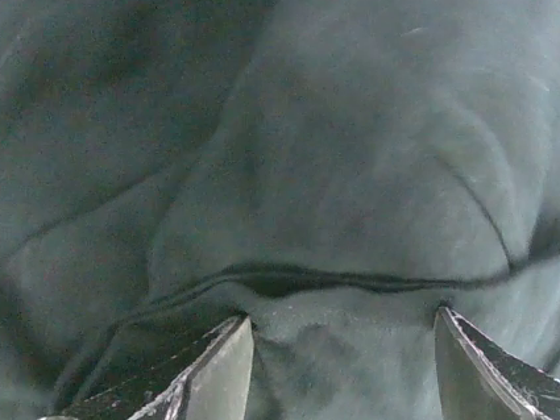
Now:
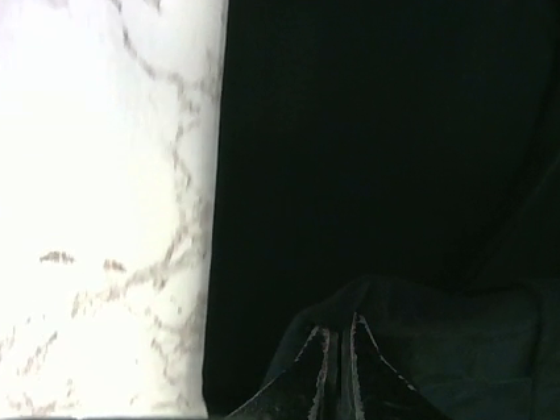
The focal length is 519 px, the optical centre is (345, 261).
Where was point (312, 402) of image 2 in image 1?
on the gripper
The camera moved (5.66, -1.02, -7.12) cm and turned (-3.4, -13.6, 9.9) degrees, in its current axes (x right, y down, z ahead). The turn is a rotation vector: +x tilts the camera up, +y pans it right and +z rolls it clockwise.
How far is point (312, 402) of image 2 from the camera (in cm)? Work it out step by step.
Same point in image 1: it moves with the camera, so can't triangulate
Depth ≈ 8.5 cm
